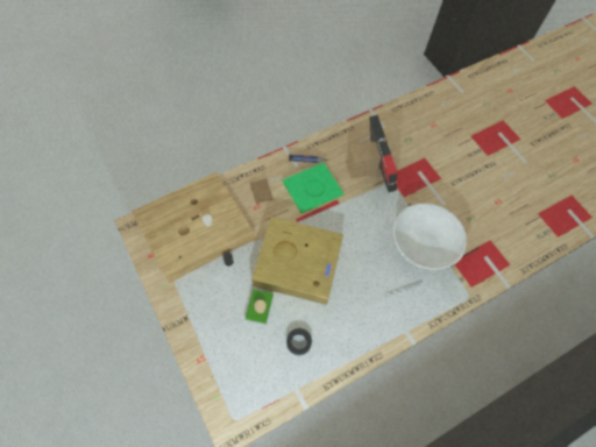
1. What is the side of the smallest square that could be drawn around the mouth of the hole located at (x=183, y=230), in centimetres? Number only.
2.6
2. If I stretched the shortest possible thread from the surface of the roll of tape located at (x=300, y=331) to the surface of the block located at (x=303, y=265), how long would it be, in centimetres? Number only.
6.7
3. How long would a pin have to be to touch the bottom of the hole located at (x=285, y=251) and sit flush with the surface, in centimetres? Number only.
1.3
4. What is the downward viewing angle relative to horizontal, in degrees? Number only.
63
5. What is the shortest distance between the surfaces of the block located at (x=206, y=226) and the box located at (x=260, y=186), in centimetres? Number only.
4.4
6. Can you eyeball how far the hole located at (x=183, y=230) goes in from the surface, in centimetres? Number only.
1.2
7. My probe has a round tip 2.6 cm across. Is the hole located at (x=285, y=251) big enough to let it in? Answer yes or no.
Yes.
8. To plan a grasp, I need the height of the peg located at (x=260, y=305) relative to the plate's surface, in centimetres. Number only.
1.7
